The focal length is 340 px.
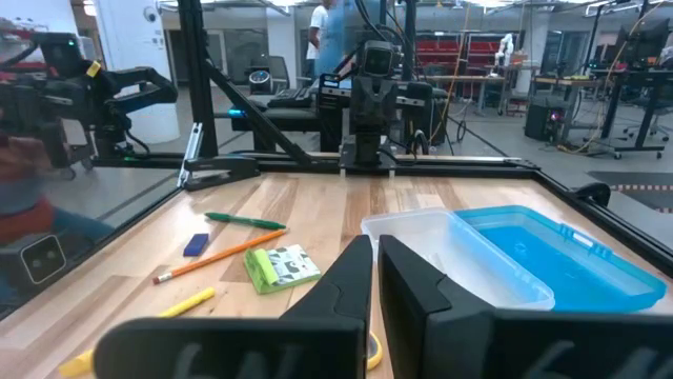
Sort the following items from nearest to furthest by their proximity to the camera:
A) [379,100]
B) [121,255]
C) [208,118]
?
[121,255] < [379,100] < [208,118]

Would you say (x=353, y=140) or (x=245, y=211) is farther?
(x=353, y=140)

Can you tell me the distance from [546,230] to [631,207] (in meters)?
2.847

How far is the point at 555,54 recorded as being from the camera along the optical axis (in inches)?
169.74

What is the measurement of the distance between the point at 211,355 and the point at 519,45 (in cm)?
536.3

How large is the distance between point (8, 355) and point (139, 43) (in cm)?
376.3

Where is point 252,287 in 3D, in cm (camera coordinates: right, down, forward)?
(-9.9, 10.8, 37.9)

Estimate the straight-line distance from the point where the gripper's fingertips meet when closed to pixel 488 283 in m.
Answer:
0.326

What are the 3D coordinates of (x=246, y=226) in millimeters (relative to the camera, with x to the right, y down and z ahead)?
(-142, 53, 510)

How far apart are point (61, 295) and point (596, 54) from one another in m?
5.382

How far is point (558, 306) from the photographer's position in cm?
34.9

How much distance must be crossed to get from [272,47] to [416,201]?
13.471ft

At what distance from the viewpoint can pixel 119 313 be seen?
340 mm

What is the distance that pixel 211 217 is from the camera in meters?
0.533

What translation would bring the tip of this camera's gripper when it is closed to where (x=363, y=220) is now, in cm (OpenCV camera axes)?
(2.3, 2.4, 38.4)

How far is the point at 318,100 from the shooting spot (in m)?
0.587

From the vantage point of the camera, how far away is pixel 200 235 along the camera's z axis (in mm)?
483

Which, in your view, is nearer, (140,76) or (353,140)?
(353,140)

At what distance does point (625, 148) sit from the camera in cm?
367.0

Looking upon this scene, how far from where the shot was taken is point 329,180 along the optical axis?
2.293 ft

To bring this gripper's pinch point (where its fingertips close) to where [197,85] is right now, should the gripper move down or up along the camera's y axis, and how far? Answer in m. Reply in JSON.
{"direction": "up", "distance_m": 0.244}

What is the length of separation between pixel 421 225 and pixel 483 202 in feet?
0.530

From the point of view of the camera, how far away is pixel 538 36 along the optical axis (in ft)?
14.307

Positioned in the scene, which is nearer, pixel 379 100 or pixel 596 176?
pixel 379 100

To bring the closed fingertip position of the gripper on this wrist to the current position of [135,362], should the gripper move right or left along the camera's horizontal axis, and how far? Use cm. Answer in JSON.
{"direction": "left", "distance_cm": 3.2}

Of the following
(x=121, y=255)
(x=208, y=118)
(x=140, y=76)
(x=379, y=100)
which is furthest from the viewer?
(x=140, y=76)

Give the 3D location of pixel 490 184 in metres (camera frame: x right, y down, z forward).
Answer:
(0.301, -0.014, 0.674)
